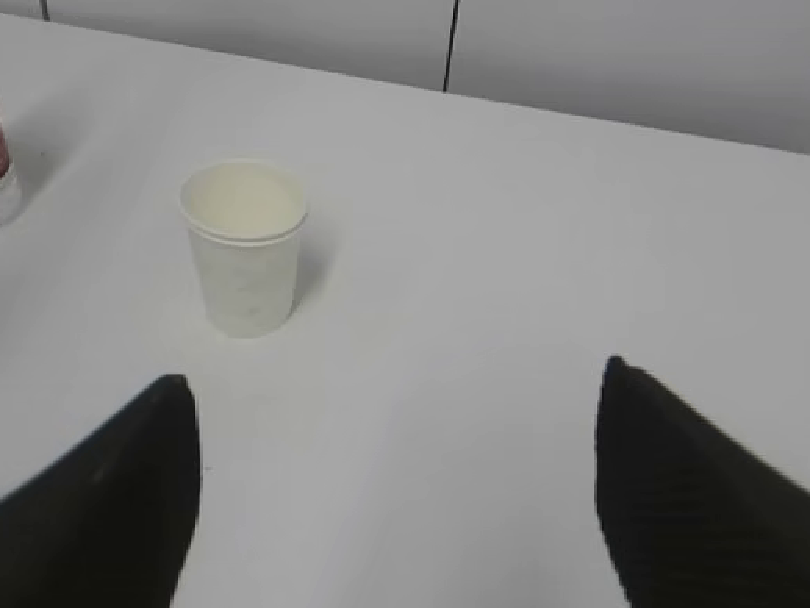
How big is the sideways gap from the hand to the cup, and which way (cm)? No need to be exact. Say it as you would aloud. left: eight centimetres
Project the fingertip-to-cup vector onto the approach axis: how long is it (cm)? No need to be exact. Say it as you would aloud. twenty-eight centimetres
